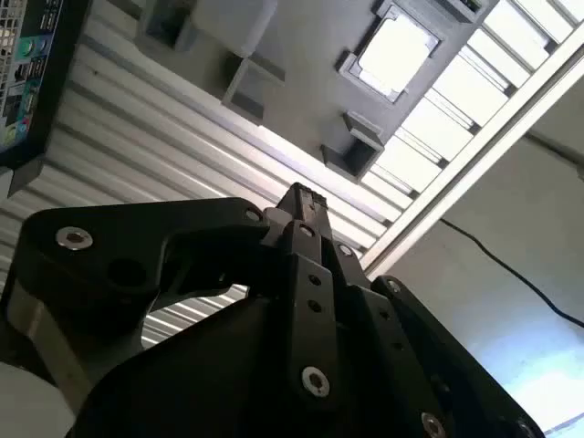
<question>Along the viewing direction, how far away is the pale square seen at (395, 55)? Measure in centimetres. Digits only.</question>
<answer>27.0</answer>
<question>What margin of depth does the spot at (478, 88) have over the spot at (23, 349)? Measure in centimetres. Digits only.</question>
<answer>23.1</answer>
<question>Check which of the spot at (169, 240) and the spot at (256, 26) is farther from the camera.</question>
<answer>spot at (256, 26)</answer>
<question>Between the spot at (518, 257) and the spot at (59, 65), which is nearer the lens?</question>
<answer>spot at (59, 65)</answer>
<question>please estimate depth for the spot at (330, 122)
Measure in centimetres. Digits only.</question>
<answer>31.1</answer>
<question>Quick check: how far is the spot at (59, 65) from the pale square seen at (395, 55)? Measure in centimetres. Digits only.</question>
<answer>25.4</answer>
<question>Please give distance of the spot at (518, 257) from the spot at (23, 349). Measure in centimetres. Digits only.</question>
<answer>123.7</answer>
